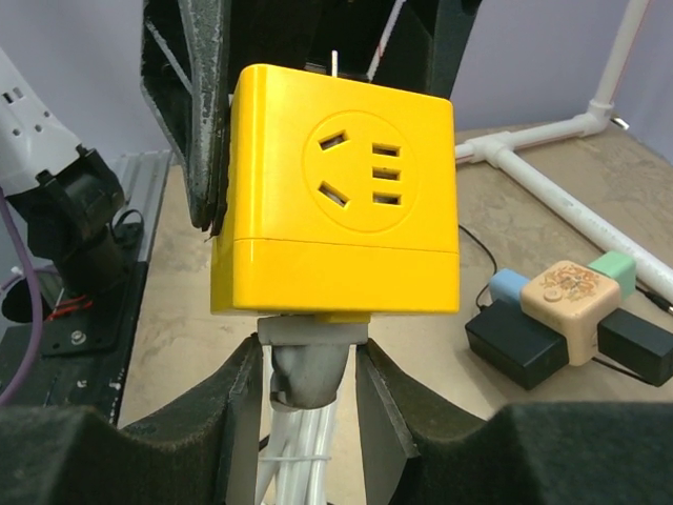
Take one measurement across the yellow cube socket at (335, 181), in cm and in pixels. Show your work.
True span ≈ 5.7 cm
Endpoints: (334, 312), (337, 78)
Span in pixels = √((337 − 334)² + (312 − 78)²) = 234 px
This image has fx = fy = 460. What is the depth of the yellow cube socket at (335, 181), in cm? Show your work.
Depth = focal length × true span / span in pixels = 460 × 5.7 / 234 = 11.2 cm
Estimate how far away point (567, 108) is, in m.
0.752
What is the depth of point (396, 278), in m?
0.110
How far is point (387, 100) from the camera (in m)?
0.116
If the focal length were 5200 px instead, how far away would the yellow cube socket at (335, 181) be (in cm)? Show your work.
Depth = focal length × true span / span in pixels = 5200 × 5.7 / 234 = 126.7 cm
